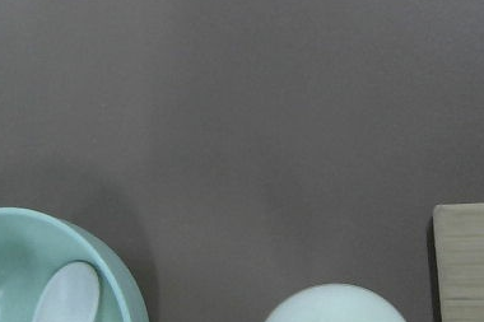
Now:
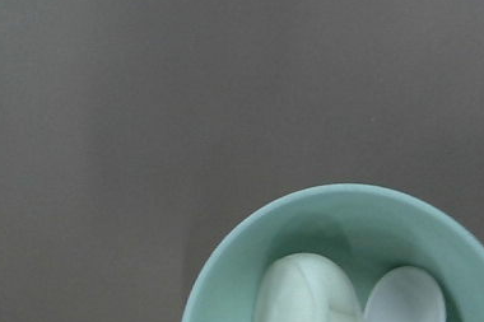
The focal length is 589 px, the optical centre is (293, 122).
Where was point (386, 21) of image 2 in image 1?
[112, 47]
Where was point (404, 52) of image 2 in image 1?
[124, 77]
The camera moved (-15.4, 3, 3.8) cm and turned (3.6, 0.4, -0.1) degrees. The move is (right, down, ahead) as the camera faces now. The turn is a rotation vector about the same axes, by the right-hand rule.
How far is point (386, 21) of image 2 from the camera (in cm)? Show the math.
In image 1: (112, 47)
Lens distortion: small
Corrected for the turn = (112, 47) rotated by (-3.6, -0.4, 0.1) degrees = (109, 84)
Parallax in x = 109 - 386 = -277 px
Pixels from centre = 109 - 293 = -184 px
Depth = (focal length · move right - pixels from centre · move ahead) / parallax = (589 · (-15.4) - (-184) · 3.8) / (-277) = (-9070.6 - (-699.2)) / (-277) = -8371.4 / (-277) = 30.2 cm
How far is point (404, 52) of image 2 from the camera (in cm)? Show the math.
In image 1: (124, 77)
Lens distortion: small
Corrected for the turn = (124, 77) rotated by (-3.6, -0.4, 0.1) degrees = (120, 114)
Parallax in x = 120 - 404 = -284 px
Pixels from centre = 120 - 293 = -173 px
Depth = (focal length · move right - pixels from centre · move ahead) / parallax = (589 · (-15.4) - (-173) · 3.8) / (-284) = (-9070.6 - (-657.4)) / (-284) = -8413.2 / (-284) = 29.6 cm
